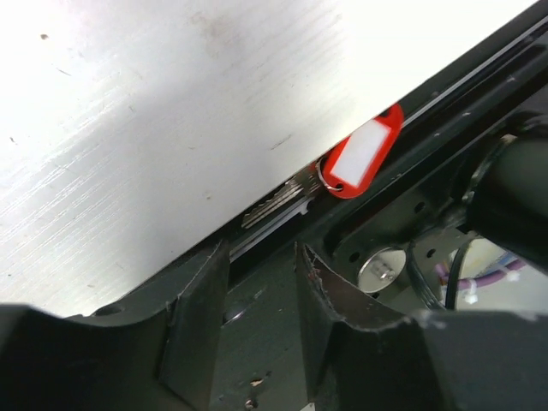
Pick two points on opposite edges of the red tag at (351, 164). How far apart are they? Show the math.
True size ≈ 4.0 cm
Edges: (334, 195), (380, 115)
Size in pixels = √((380 - 334)² + (195 - 115)²) = 92 px
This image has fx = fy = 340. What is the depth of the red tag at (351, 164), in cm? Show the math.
Distance = focal length · true size / size in pixels = 340 · 4.0 / 92 = 14.8 cm
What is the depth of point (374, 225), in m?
0.157
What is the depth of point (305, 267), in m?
0.111
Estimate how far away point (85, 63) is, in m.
0.087
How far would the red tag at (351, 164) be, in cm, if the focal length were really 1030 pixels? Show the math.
Distance = focal length · true size / size in pixels = 1030 · 4.0 / 92 = 44.8 cm
